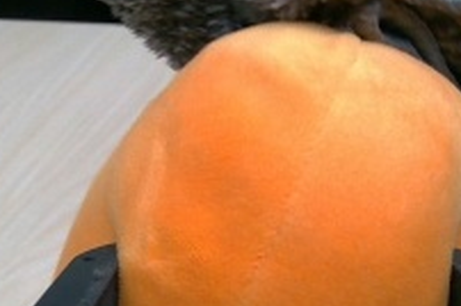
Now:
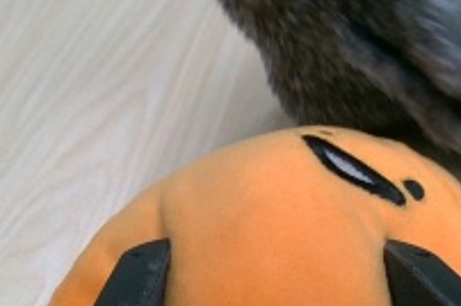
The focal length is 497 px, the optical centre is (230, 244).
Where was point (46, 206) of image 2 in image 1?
[21, 277]
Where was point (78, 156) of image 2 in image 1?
[59, 230]
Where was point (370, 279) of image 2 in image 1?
moved
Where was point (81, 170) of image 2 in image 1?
[59, 243]
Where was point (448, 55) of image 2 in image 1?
moved
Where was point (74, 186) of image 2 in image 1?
[50, 257]
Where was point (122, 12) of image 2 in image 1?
[118, 106]
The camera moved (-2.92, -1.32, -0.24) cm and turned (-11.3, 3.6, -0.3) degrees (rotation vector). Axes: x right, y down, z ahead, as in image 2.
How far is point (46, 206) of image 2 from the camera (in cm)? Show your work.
Match in image 1: (21, 277)
Lens distortion: small
With the camera's turn undone = (21, 277) rotated by (11.3, -3.6, 0.3) degrees = (-18, 177)
Parallax in x = -18 − 46 = -64 px
Pixels from centre = -18 − 230 = -248 px
Depth = (focal length × move right − pixels from centre × move ahead) ÷ parallax = (497 × (-2.92) − (-248) × (-0.24)) ÷ (-64) = (-1451.24 − 59.52) ÷ (-64) = -1510.76 ÷ (-64) = 23.6 cm
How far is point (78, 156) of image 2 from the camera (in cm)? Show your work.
Match in image 1: (59, 230)
Lens distortion: small
With the camera's turn undone = (59, 230) rotated by (11.3, -3.6, 0.3) degrees = (18, 127)
Parallax in x = 18 − 78 = -60 px
Pixels from centre = 18 − 230 = -212 px
Depth = (focal length × move right − pixels from centre × move ahead) ÷ parallax = (497 × (-2.92) − (-212) × (-0.24)) ÷ (-60) = (-1451.24 − 50.88) ÷ (-60) = -1502.12 ÷ (-60) = 25.0 cm
